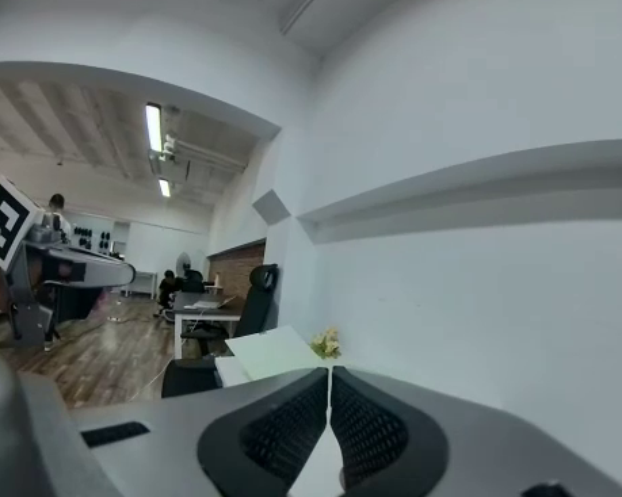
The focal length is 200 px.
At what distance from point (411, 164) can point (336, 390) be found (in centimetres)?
75.2

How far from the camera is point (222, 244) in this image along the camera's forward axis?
360.0 cm

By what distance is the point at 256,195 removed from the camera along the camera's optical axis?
1.51 meters

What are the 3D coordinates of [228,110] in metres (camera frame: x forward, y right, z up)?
(1.263, -0.580, 0.950)

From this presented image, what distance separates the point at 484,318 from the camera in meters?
0.48

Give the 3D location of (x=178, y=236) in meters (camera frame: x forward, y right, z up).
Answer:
(5.479, -3.804, 0.403)

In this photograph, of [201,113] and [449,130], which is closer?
[449,130]

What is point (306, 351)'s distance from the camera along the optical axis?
0.72 m

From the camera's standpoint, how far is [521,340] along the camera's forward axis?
37.4cm

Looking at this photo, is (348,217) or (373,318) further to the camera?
(348,217)

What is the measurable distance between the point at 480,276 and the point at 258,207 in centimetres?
143.1

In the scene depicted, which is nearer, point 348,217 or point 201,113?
point 348,217

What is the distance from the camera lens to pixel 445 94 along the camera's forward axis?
0.56 meters

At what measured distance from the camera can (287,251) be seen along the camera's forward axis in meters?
1.26

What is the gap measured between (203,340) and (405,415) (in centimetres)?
158.1

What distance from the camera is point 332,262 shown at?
3.828 ft

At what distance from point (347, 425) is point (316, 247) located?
1.26 metres

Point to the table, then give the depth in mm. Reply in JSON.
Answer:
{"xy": [264, 355], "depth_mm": 558}
